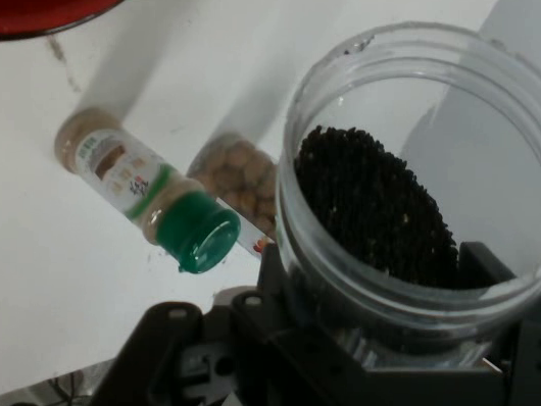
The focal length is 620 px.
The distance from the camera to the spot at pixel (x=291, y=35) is 43.5 centimetres.
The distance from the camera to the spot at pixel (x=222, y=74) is 39.9 centimetres.
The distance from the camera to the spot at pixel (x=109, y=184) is 30.7 centimetres.
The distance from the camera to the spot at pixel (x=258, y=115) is 46.2 centimetres.
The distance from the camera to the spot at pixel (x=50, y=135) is 31.9 centimetres.
